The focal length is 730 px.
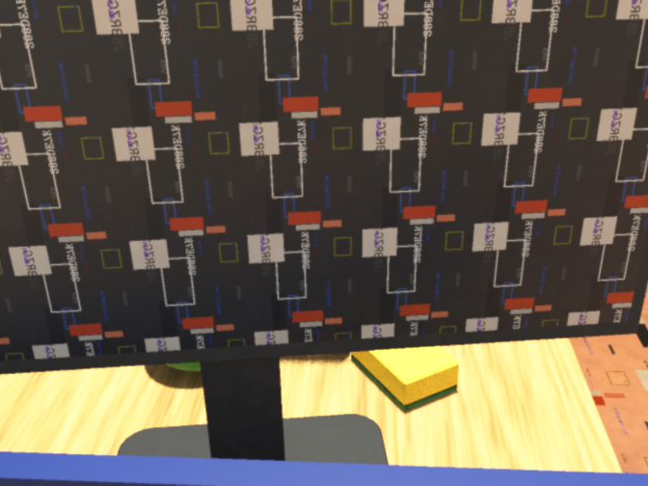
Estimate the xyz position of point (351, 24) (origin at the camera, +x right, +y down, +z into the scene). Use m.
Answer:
(0.015, -0.120, 0.399)

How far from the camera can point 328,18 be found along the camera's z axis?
0.397 metres

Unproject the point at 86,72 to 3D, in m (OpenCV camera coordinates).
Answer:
(-0.130, -0.093, 0.400)

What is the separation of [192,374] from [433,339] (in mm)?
295

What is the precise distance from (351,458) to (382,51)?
33.3 cm

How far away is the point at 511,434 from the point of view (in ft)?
2.039

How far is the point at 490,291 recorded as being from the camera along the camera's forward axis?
48.6cm

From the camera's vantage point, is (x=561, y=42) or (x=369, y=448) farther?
(x=369, y=448)

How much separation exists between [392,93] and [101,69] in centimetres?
16.3

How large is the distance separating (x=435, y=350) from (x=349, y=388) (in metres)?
0.088

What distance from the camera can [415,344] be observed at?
1.643 ft

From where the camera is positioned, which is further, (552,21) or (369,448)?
(369,448)

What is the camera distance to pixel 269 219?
0.449 m

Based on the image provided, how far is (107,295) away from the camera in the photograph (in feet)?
1.521

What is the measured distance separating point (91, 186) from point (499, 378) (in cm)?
43.2

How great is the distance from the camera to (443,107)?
42.5cm

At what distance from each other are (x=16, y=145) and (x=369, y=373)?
0.396 meters

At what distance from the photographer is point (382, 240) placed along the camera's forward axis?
0.462 metres

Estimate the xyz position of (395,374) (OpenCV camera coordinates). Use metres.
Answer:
(0.064, 0.118, 0.648)

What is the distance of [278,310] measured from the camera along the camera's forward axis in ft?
1.570
